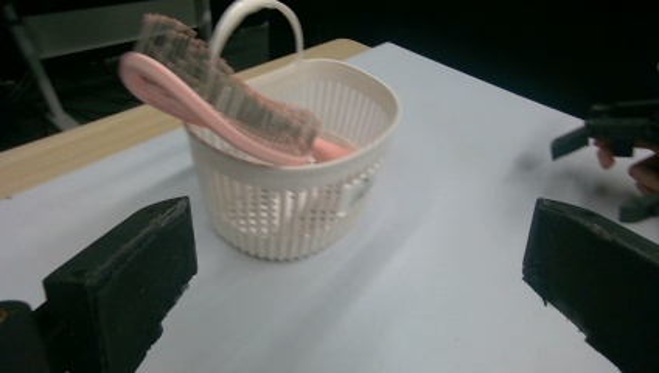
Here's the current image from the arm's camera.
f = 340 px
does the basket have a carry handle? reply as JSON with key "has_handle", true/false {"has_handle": true}
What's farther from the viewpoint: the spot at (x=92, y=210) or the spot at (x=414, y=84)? spot at (x=414, y=84)
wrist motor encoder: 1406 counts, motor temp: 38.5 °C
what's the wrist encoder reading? The wrist motor encoder reads 1406 counts.
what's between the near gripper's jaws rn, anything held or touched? Nothing, the jaws are empty.
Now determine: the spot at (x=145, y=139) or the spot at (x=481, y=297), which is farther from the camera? spot at (x=145, y=139)
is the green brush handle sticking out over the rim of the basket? Yes, but the handle is pink.
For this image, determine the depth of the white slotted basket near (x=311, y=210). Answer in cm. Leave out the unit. 22.3
